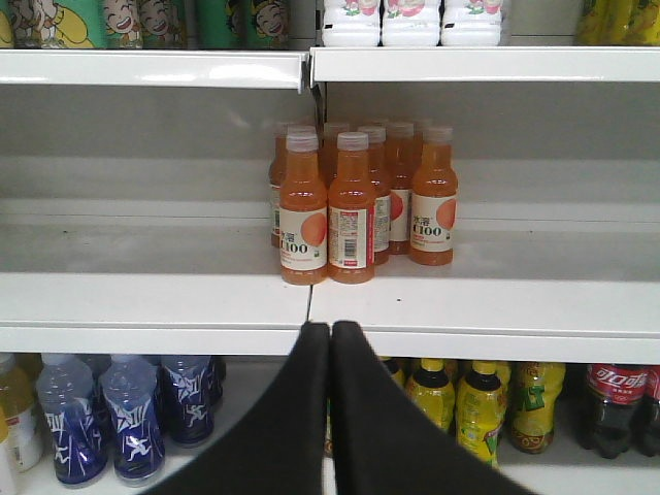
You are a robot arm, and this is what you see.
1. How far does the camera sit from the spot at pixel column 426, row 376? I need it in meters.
0.68 m
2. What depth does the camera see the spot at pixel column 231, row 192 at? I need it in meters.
0.88 m
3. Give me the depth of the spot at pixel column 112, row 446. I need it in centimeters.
77 cm
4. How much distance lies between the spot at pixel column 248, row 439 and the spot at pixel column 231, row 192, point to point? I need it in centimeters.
83 cm
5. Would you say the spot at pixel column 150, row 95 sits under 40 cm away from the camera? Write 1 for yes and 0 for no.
0
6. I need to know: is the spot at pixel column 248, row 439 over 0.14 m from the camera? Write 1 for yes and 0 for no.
0
